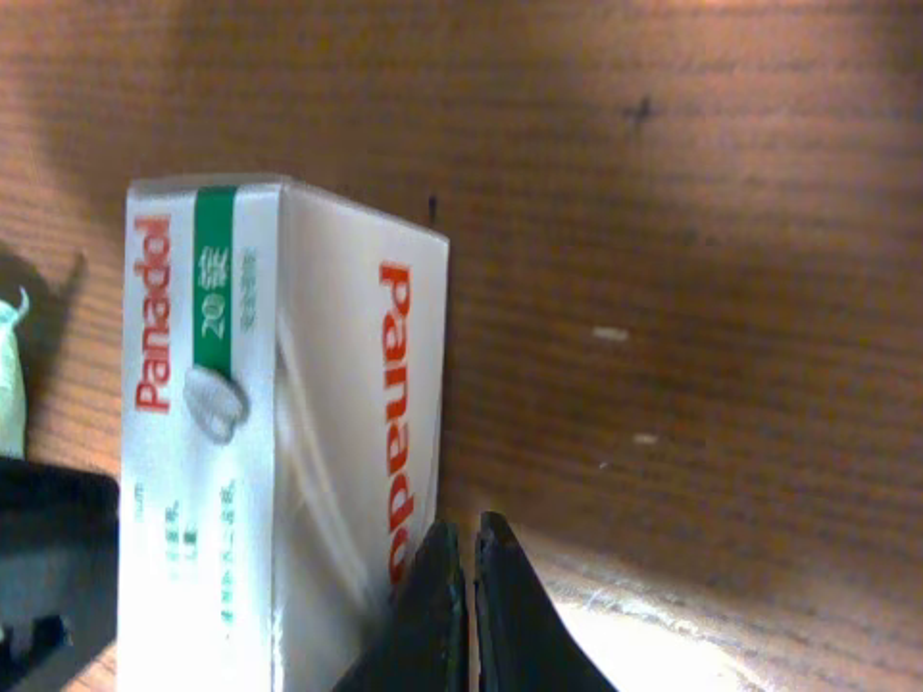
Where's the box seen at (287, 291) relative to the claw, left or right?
Left
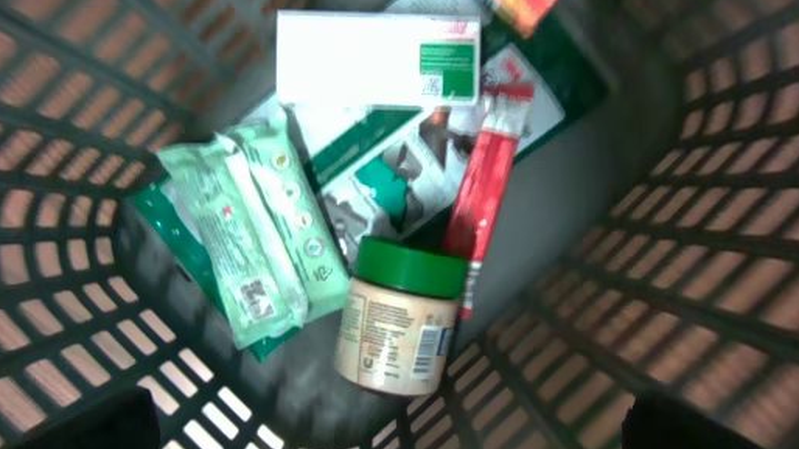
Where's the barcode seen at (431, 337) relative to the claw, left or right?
Right
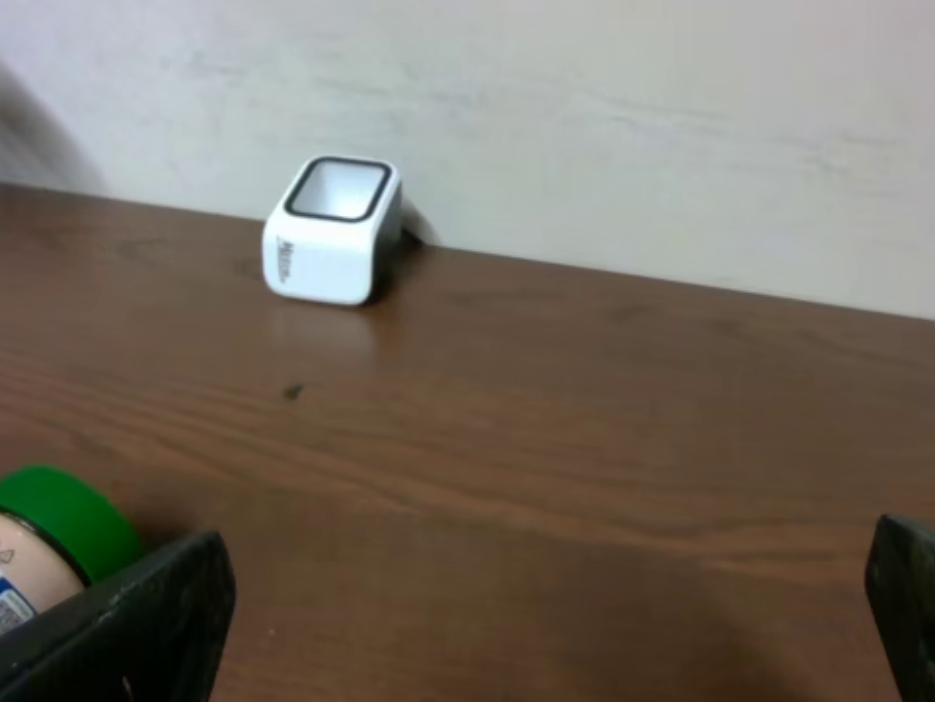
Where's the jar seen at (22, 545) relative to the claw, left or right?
Left
